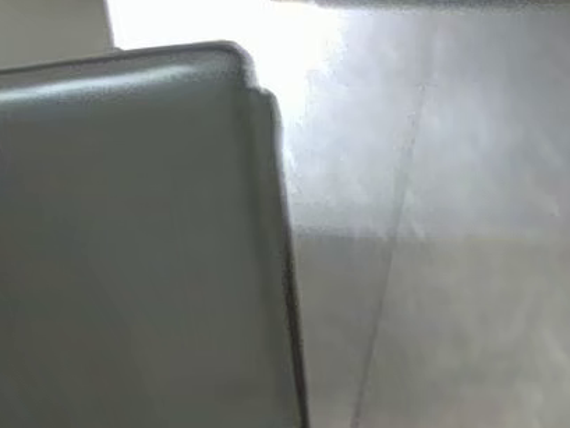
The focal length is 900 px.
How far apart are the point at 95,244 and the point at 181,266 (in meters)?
0.047

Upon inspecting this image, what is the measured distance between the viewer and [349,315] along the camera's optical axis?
1461mm

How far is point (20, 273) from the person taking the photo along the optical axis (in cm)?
47.0

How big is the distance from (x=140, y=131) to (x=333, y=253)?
118.5 cm

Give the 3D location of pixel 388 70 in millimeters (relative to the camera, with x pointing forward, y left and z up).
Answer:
(2177, -252, 351)

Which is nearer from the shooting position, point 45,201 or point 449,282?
point 45,201

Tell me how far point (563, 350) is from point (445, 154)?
0.586 metres

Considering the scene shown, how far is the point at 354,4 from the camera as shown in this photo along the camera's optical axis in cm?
256.3

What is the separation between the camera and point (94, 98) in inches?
16.48

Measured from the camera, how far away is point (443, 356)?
53.62 inches

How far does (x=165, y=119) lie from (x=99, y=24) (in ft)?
3.656

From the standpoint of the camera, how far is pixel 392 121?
1963 millimetres

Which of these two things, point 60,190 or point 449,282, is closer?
point 60,190

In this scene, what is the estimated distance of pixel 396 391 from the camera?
131.3 centimetres

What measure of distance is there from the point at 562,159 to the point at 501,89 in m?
0.318

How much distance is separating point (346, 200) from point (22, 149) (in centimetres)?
132.3

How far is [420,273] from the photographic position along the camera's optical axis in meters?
1.524

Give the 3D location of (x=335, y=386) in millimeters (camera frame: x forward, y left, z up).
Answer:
(1335, -73, -250)

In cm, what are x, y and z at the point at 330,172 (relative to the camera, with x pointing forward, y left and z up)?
(182.3, -9.3, 8.6)

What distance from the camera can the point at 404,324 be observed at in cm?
142.9
